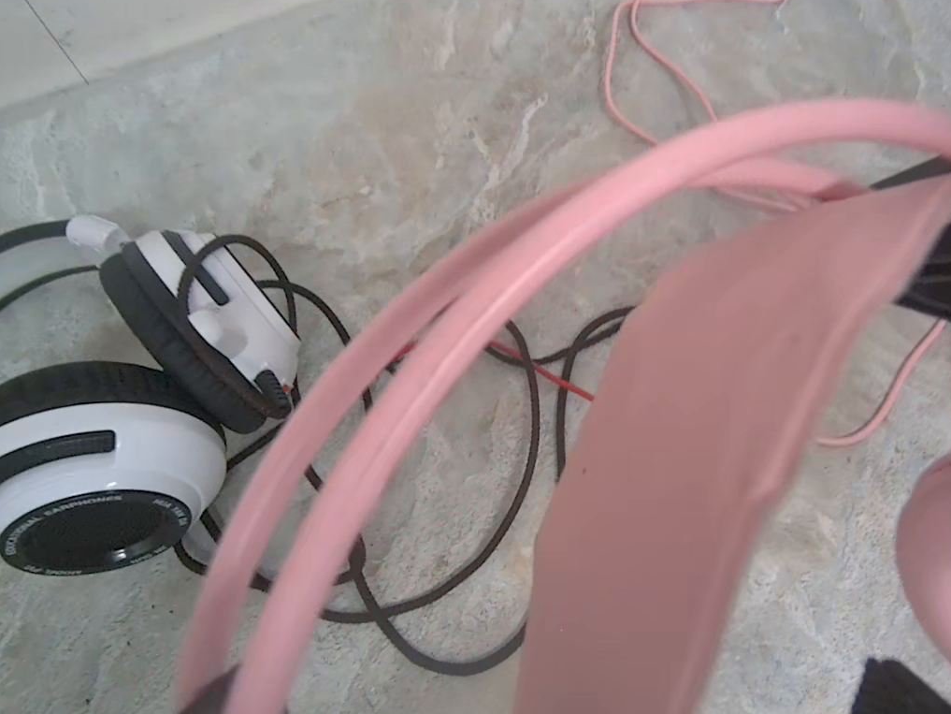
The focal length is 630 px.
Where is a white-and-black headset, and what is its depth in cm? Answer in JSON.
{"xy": [83, 464], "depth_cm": 24.8}
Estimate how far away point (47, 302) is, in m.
0.383
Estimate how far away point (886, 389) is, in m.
0.375
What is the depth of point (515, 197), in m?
0.427
